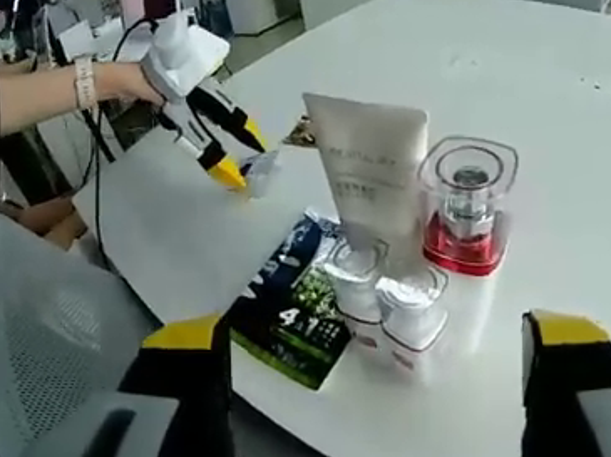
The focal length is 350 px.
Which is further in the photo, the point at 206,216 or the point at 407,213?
the point at 206,216

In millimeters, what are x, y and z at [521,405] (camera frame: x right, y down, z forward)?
(135, 130, 186)

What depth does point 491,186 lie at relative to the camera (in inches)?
4.76

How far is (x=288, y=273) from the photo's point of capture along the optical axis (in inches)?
12.64

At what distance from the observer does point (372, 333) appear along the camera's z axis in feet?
0.64

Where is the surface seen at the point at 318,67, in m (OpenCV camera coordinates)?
(0.018, -0.307, 0.630)

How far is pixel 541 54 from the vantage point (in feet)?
1.59

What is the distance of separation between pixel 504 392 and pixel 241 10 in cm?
396.5

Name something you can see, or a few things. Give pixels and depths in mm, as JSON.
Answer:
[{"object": "white tube", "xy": [372, 163], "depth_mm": 150}]

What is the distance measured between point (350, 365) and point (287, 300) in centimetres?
8.1

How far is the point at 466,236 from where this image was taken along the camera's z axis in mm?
140

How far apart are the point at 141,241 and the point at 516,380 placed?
0.41 meters

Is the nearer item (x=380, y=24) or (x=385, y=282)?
(x=385, y=282)

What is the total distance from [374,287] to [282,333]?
14.2 cm

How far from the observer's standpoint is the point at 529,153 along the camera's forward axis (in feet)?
1.11

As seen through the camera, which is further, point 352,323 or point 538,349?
point 352,323

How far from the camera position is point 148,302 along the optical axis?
34.3cm

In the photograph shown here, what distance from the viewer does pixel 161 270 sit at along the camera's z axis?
370mm
